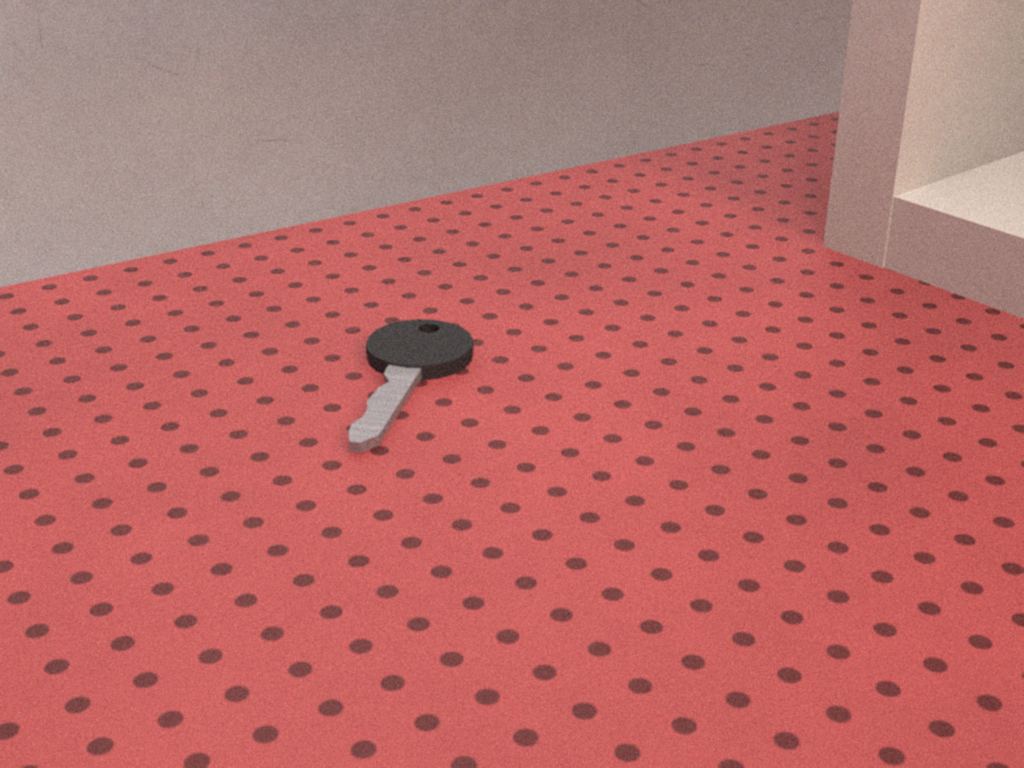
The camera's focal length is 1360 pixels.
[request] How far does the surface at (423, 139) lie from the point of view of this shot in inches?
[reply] 22.0 in
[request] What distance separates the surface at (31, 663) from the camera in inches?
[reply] 6.7 in
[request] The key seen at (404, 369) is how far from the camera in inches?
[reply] 9.4 in
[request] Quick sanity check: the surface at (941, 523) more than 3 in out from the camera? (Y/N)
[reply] Y
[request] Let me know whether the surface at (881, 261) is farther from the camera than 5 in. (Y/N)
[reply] Y
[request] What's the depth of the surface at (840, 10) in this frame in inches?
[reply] 26.0 in
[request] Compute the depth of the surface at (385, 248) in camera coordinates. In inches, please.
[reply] 11.6 in
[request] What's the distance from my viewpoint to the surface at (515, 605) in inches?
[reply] 7.2 in
